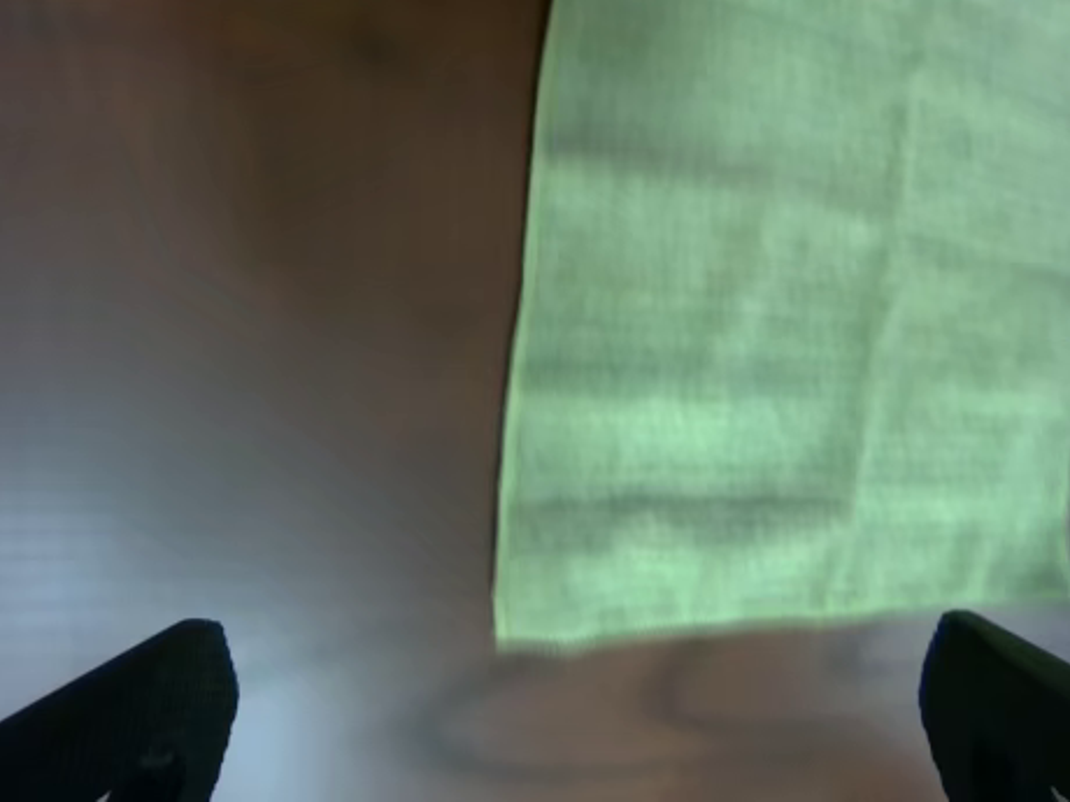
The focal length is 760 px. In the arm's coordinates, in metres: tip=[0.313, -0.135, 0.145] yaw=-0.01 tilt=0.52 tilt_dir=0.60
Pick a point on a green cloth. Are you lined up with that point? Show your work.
Green cloth: at (845, 142)
Going straight down, the gripper lands at: (349, 414)
Error right in the picture ~ 0.187 m
Error up in the picture ~ 0.094 m
Picture right, in the arm's axes = (cos(yaw), sin(yaw)) = (cos(-0.01), sin(-0.01)) = (1.000, -0.010)
Picture up, in the arm's axes = (-sin(yaw), cos(yaw)) = (0.010, 1.000)
Move = error right * picture right + error up * picture up = 0.187 * (1.000, -0.010) + 0.094 * (0.010, 1.000) = (0.188, 0.092) m
Goal = tip + move = (0.313, -0.135) + (0.188, 0.092) = (0.501, -0.043) m
Length of the move = sqrt(0.188**2 + 0.092**2) = 0.209 m
Lined up (within 0.02 m)? 0.209 >= 0.02, so no
